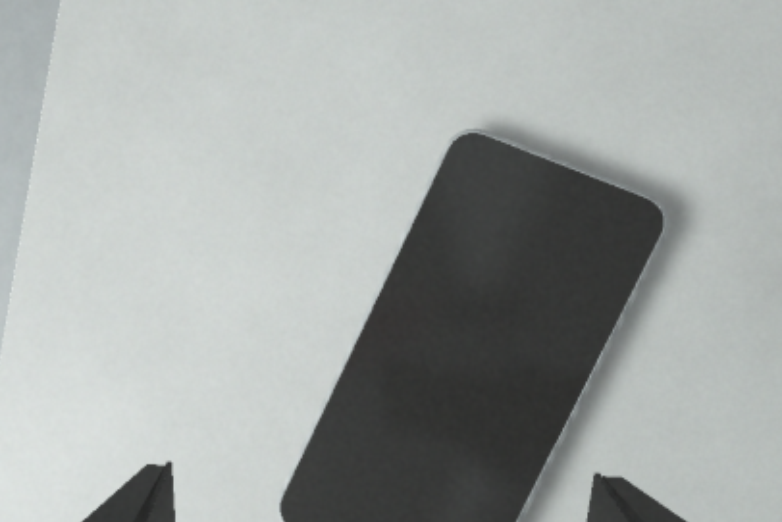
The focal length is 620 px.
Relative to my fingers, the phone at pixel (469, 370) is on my right.
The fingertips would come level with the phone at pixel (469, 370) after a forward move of 4.1 inches.
